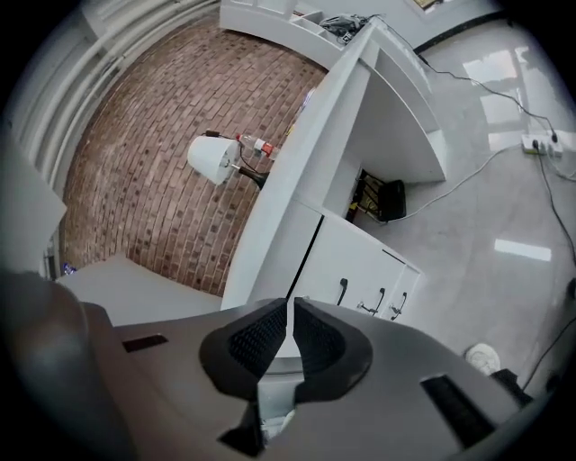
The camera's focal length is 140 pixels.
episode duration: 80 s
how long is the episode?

80 s

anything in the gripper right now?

No, nothing visible

Which is the more faraway one, the point at <259, 144> or the lamp at <214, 158>?

the point at <259, 144>

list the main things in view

brick wall, lamp, white desk, drawers, cables, power strip, gripper

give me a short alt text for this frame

Fisheye wrist view of a white desk in a room

I want to know how far the spot at pixel <175, 302> is from the camera.

roughly 51.8 cm

